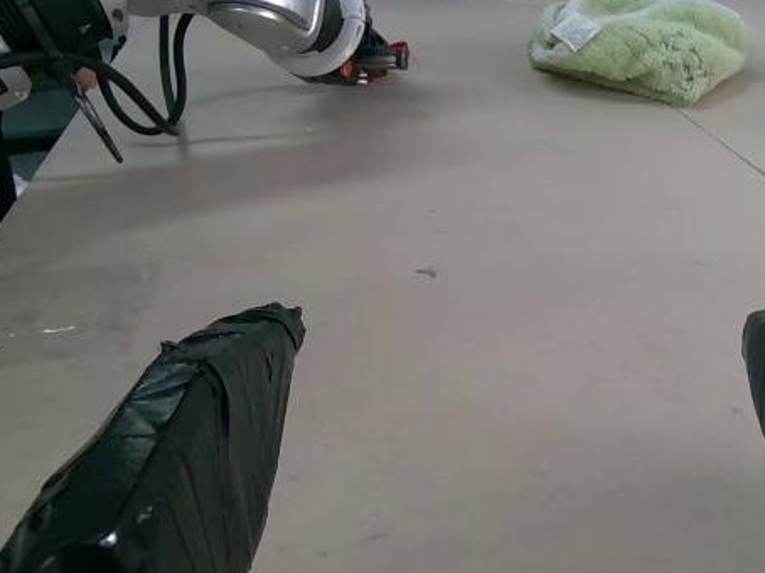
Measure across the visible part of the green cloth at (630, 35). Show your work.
True size ~ 14.9 cm
Edges: (545, 13), (742, 65)
Size in the image = sqrt((742 - 545)**2 + (65 - 13)**2) = 204 px
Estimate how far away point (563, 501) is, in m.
0.185
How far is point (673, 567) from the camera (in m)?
0.170
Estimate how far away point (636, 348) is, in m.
0.242
